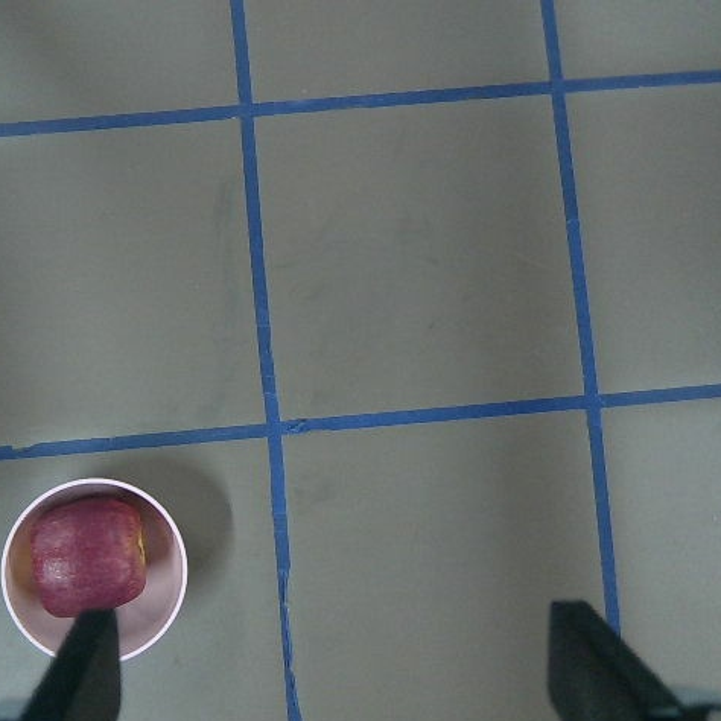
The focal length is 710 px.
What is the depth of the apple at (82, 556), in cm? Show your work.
True span ≈ 7.2 cm
Edges: (32, 563), (143, 549)
Span in pixels = √((143 − 32)² + (563 − 549)²) = 112 px
Depth = focal length × true span / span in pixels = 710 × 7.2 / 112 = 45.6 cm
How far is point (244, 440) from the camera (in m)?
0.515
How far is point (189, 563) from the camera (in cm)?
51.1
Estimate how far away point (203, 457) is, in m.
0.514
